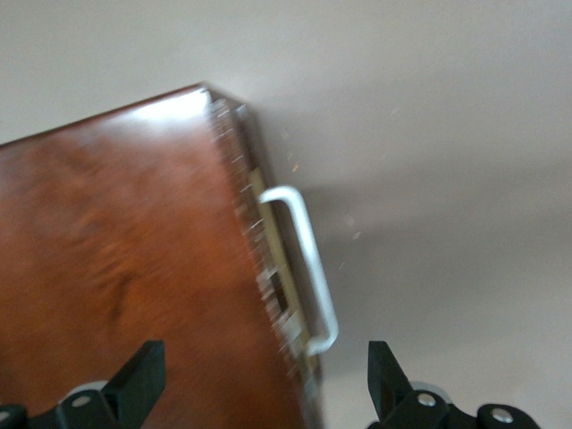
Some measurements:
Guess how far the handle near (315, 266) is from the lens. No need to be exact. Depth: 12 inches.
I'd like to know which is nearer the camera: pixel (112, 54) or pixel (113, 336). Pixel (113, 336) is closer to the camera.
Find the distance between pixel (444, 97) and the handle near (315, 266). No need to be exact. About 11 inches.
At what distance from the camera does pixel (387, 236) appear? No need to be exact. Around 18 inches.
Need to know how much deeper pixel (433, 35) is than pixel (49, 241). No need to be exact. 6 inches, approximately.
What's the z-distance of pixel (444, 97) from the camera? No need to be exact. 17 inches from the camera.
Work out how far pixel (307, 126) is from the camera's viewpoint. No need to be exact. It's roughly 17 inches from the lens.
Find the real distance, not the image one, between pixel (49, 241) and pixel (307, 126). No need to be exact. approx 12 inches
